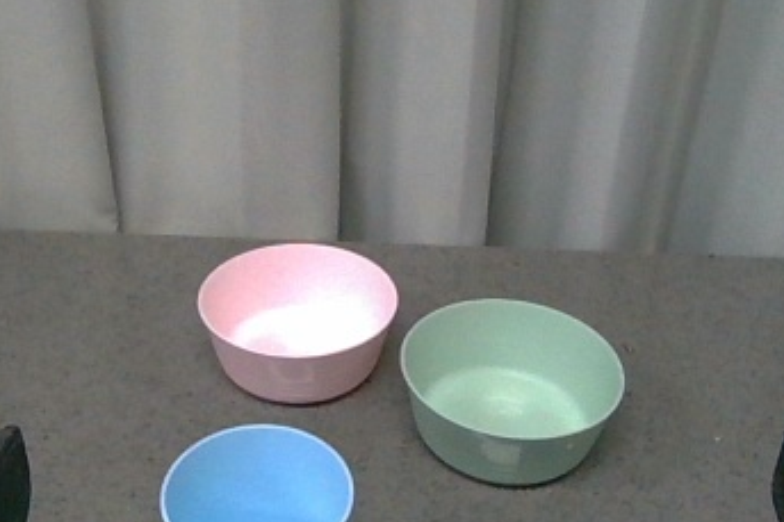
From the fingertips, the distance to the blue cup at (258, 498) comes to 12.9 inches.
